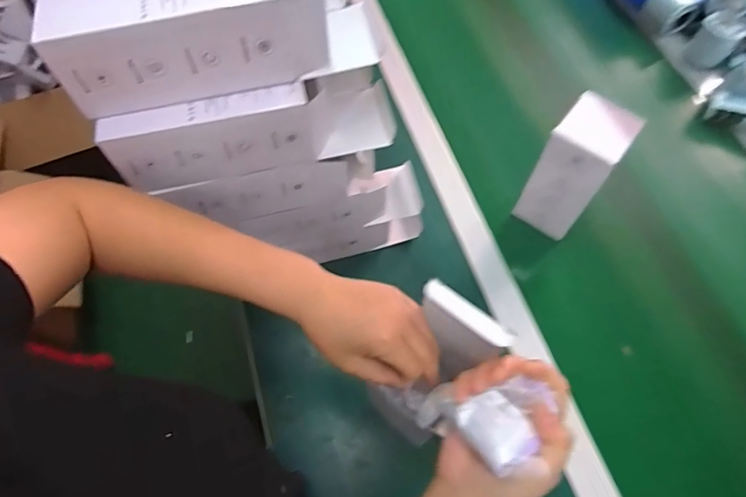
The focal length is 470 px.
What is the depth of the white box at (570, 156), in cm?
55.5
